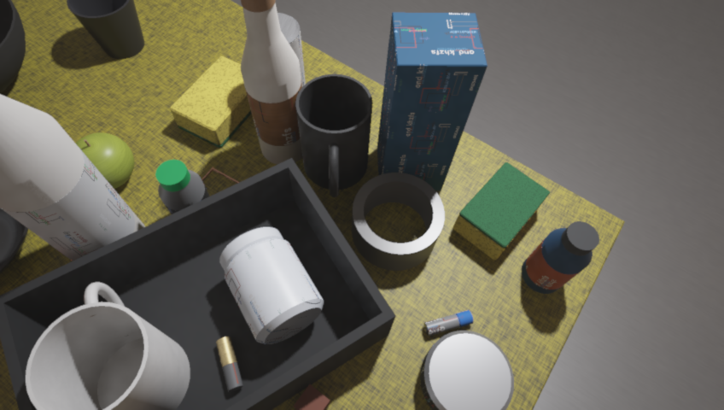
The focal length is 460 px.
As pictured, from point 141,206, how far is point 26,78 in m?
0.279

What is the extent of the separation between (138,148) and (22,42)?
0.202m

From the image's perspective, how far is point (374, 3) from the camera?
1.789 metres

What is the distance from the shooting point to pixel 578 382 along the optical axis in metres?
1.137

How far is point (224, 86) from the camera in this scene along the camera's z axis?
23.08 inches

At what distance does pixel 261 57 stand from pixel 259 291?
0.722ft

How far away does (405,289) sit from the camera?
1.660 ft

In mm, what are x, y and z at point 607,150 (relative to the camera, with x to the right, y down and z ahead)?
(792, -175, 1487)

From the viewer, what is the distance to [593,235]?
0.432 metres

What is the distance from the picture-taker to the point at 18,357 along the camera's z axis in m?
0.387

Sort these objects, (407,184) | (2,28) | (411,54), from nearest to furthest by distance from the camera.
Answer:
(411,54)
(407,184)
(2,28)

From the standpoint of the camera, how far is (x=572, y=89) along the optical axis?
63.43 inches

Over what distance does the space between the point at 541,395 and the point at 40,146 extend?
3.764 feet

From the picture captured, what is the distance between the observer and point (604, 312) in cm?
122.6

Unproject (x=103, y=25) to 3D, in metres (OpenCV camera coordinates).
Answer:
(-0.332, -0.231, 0.592)

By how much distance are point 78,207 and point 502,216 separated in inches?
16.32

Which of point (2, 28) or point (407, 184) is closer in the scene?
point (407, 184)

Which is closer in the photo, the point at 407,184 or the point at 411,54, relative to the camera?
the point at 411,54

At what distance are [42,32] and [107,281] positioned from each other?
0.442 meters

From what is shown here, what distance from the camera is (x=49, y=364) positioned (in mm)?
369

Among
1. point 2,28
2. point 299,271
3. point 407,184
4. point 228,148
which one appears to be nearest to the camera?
point 299,271

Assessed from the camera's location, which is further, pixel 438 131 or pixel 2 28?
pixel 2 28

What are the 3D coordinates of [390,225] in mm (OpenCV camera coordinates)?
(34, 25, 543)
